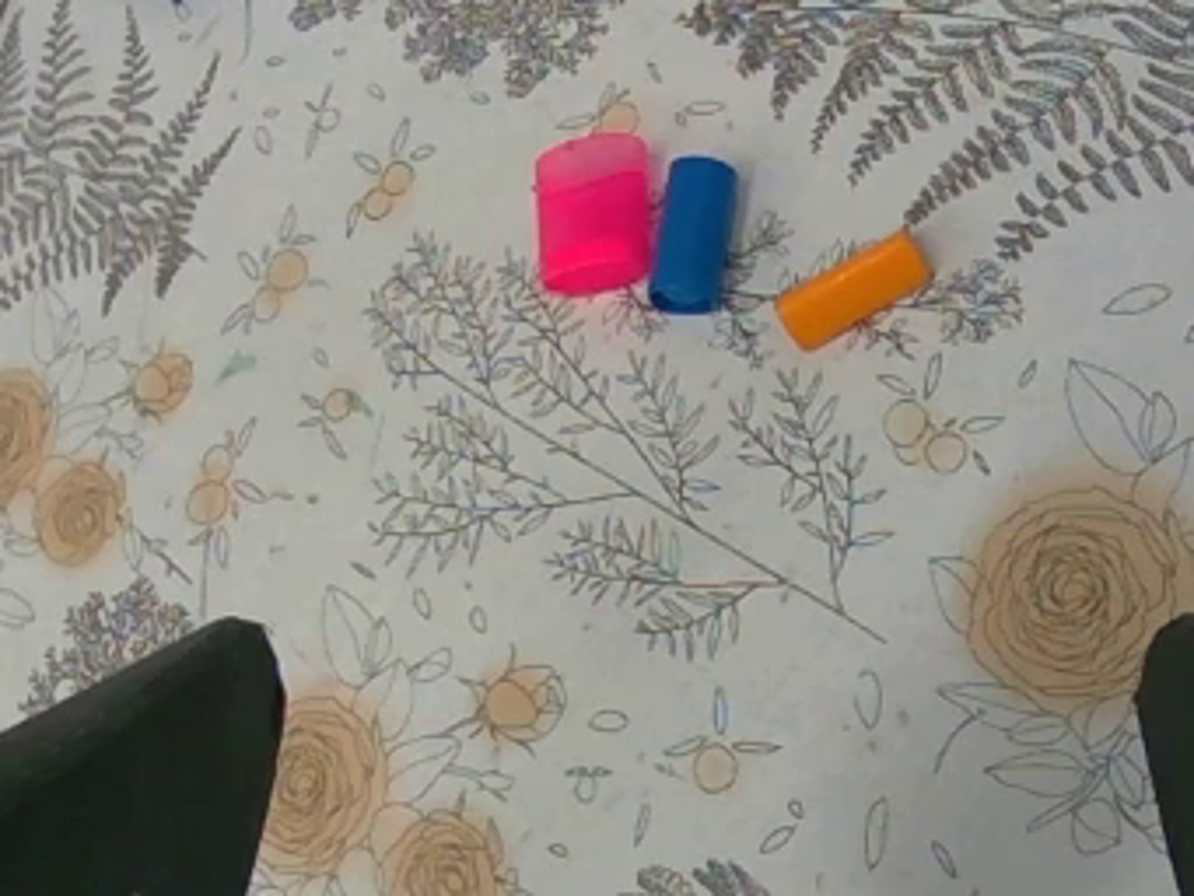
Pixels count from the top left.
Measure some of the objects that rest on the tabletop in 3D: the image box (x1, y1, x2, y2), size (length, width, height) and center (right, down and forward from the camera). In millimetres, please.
1. pink marker cap: [536, 133, 655, 294], [33, 23, 15], [2, -50, 335] mm

